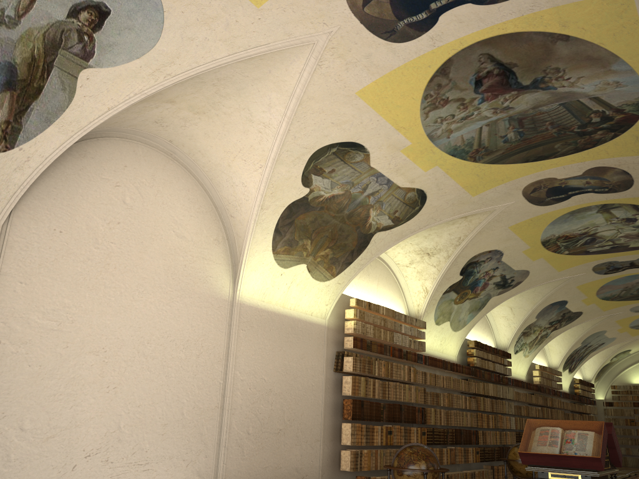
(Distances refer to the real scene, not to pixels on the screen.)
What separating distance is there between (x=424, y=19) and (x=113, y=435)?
7986 millimetres

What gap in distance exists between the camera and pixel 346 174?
11.4 metres

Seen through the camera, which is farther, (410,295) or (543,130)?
(410,295)

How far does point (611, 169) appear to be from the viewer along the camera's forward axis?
12.4 metres

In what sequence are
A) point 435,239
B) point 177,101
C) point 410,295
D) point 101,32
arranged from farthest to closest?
point 410,295 → point 435,239 → point 177,101 → point 101,32

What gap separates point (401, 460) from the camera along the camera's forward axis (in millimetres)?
10743

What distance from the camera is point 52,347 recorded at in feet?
26.9

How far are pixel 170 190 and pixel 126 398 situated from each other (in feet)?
12.6

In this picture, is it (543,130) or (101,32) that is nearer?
(101,32)

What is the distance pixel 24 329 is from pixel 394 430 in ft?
31.9

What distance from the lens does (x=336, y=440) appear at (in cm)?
1350

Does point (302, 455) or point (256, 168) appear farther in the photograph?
point (302, 455)

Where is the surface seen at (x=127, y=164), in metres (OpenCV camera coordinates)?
(-3.38, -1.52, 9.75)

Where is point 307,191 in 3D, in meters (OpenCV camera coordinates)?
(-0.24, -1.21, 11.29)

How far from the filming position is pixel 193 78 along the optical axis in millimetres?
8502

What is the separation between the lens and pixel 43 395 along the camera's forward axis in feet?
26.3

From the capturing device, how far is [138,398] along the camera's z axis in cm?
925

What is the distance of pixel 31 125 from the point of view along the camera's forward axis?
7.63m

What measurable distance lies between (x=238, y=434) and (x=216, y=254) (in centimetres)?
356

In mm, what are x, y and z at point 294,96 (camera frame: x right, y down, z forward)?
(-414, -2579, 9288)

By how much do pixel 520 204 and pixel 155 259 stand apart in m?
9.36

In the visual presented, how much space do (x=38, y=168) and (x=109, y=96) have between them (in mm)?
1445

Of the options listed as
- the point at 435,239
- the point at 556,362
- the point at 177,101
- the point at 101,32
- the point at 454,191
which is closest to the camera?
the point at 101,32
